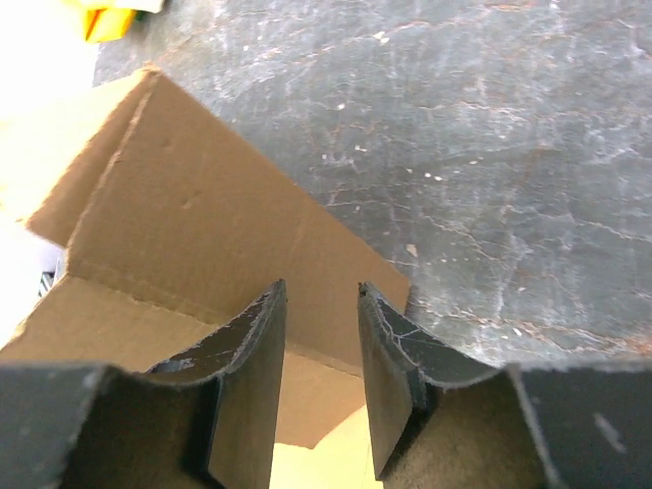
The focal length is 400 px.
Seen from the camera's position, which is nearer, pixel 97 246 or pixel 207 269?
pixel 97 246

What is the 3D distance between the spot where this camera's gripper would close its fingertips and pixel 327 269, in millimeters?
36

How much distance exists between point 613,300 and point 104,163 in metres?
0.206

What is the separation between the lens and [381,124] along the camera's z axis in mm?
268

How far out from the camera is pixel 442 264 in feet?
0.760

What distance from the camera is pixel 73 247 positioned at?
0.342 feet

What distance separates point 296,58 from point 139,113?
9.79 inches

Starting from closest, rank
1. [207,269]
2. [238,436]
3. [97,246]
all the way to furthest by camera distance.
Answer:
[238,436], [97,246], [207,269]

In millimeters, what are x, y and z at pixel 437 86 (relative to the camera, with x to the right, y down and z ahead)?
(68, -97, 241)

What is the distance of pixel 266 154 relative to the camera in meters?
0.348

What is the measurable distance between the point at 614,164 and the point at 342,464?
0.754ft

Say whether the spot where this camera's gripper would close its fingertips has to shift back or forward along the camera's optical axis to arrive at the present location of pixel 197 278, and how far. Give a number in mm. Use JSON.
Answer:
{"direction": "back", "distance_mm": 18}

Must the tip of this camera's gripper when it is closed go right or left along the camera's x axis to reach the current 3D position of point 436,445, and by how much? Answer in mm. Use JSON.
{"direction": "right", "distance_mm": 18}

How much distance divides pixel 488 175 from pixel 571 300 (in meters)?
0.076

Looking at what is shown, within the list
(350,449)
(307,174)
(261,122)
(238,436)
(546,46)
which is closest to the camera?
(238,436)

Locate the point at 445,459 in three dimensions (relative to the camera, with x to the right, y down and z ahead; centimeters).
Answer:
(1.6, 2.9, 5.3)

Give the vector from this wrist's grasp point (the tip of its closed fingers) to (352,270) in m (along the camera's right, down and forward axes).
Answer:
(0.015, -0.005, 0.050)

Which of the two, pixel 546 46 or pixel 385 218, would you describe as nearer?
pixel 546 46

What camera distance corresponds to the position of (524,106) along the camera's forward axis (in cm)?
20.7

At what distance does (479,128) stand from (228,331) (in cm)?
18.8

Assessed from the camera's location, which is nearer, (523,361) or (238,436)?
(238,436)

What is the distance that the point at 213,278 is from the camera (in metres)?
0.136

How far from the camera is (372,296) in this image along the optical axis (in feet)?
0.406

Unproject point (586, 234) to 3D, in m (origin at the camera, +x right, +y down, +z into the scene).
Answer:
(0.122, -0.005, 0.185)

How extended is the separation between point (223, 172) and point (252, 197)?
1.5cm

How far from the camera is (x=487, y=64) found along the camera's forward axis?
0.222 m

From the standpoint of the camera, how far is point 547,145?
19.8 cm
